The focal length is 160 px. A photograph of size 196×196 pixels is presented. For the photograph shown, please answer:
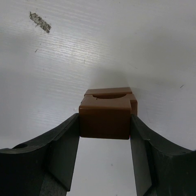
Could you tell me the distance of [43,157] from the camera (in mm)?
69

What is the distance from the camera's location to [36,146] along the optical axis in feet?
0.251

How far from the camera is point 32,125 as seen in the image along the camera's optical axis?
249mm

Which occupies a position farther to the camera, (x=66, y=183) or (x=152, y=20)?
(x=152, y=20)

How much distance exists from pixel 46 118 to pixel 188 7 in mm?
241

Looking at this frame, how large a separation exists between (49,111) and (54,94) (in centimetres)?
2.7

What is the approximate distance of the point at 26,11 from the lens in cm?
20.6

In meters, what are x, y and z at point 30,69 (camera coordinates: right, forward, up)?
(-0.092, 0.226, 0.039)

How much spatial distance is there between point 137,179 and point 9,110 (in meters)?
0.217

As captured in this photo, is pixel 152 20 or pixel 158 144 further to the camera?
pixel 152 20

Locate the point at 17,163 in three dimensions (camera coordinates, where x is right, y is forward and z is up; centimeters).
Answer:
(-2.5, 5.2, -2.0)

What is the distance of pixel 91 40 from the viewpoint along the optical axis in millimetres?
208

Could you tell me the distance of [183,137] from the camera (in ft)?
0.763

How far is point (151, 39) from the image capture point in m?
0.200

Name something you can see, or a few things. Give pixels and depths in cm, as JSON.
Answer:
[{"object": "reddish-brown wood block", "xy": [104, 124], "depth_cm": 13.4}]

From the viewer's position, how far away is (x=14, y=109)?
0.801ft

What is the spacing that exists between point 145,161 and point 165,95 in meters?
0.165
